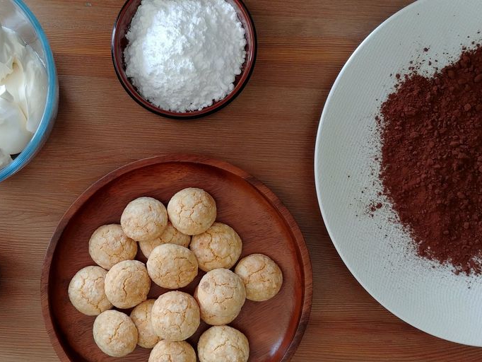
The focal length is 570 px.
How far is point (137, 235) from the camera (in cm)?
40.3
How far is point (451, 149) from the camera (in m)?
0.39
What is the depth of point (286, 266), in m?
0.42
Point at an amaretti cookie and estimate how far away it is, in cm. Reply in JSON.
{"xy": [220, 297], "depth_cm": 39.5}
